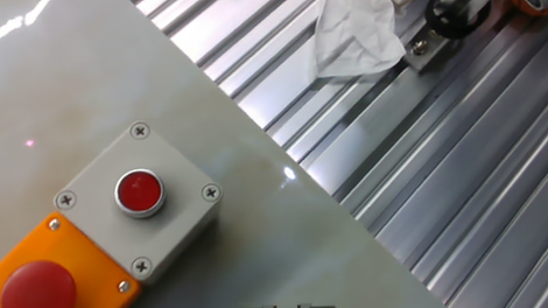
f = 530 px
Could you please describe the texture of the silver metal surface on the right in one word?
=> Grooved
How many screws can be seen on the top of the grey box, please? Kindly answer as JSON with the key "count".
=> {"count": 4}
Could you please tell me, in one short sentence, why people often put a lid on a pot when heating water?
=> A lid keeps heat in, so the water boils sooner.
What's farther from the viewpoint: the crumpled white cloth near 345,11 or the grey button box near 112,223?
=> the crumpled white cloth
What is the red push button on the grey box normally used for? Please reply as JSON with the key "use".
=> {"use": "pressing to control a machine or device"}
